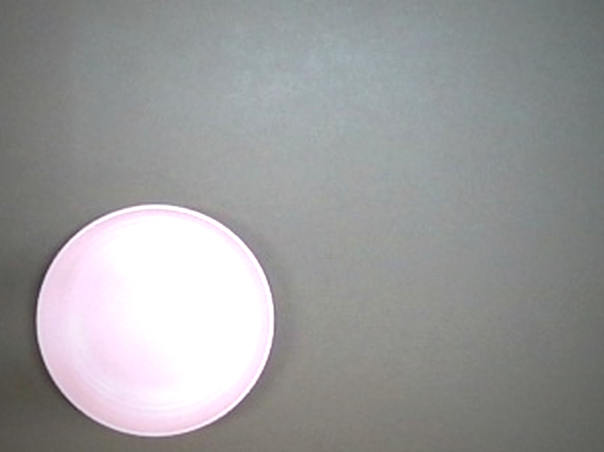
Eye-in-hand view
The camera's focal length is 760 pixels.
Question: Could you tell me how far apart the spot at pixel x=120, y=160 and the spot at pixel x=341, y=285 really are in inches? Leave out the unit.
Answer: 8.6

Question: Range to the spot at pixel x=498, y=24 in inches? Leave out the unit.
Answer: 26.6

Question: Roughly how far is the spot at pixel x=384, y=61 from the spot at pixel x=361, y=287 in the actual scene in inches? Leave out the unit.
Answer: 7.5

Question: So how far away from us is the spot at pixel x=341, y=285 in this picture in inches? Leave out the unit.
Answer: 26.4

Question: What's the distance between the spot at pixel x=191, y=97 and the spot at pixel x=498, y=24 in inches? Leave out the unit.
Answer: 10.4

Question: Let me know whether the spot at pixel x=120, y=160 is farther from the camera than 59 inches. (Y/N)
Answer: N

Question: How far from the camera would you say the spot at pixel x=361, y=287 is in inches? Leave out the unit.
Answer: 26.6

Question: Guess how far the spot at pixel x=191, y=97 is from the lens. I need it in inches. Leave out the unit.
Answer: 25.0

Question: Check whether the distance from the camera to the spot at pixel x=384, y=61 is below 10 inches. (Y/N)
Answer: N

